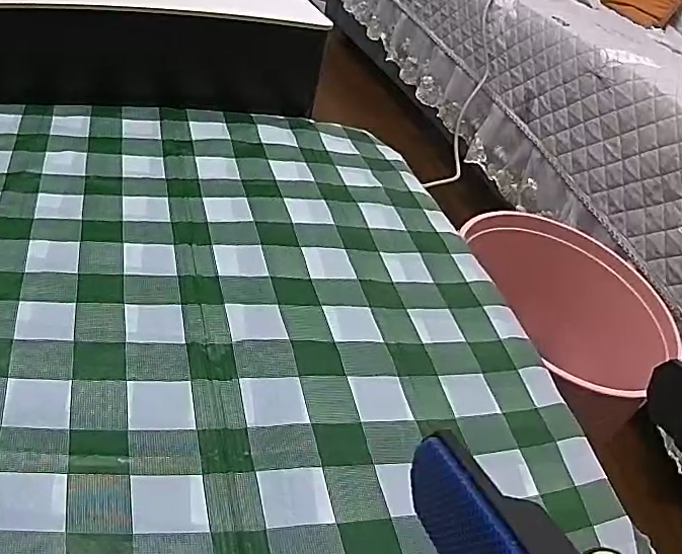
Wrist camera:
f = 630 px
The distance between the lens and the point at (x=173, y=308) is 34.9 cm.
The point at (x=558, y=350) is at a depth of 69.7 cm.
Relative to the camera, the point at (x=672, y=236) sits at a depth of 77.8 cm.
